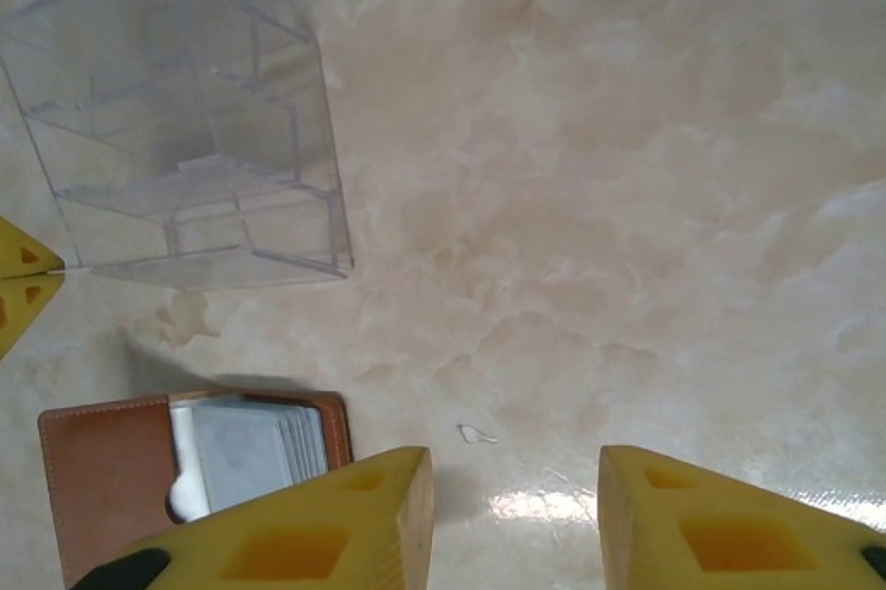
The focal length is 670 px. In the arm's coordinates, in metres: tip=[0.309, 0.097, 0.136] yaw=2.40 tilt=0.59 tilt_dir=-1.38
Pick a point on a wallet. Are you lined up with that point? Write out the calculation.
Wallet: at (109, 454)
Going straight down, the gripper lands at: (710, 298)
Gap right in the picture ~ -0.265 m
Gap up in the picture ~ -0.095 m
Picture right, in the arm's axes = (cos(yaw), sin(yaw)) = (cos(2.40), sin(2.40)) = (-0.737, 0.675)
Picture up, in the arm's axes = (-sin(yaw), cos(yaw)) = (-0.675, -0.737)
Move = gap right * picture right + gap up * picture up = -0.265 * (-0.737, 0.675) + (-0.095) * (-0.675, -0.737) = (0.259, -0.109) m
Target = tip + move = (0.309, 0.097) + (0.259, -0.109) = (0.568, -0.012) m
Length of the move = sqrt(0.259**2 + (-0.109)**2) = 0.281 m
Lined up (within 0.02 m)? 0.281 >= 0.02, so no
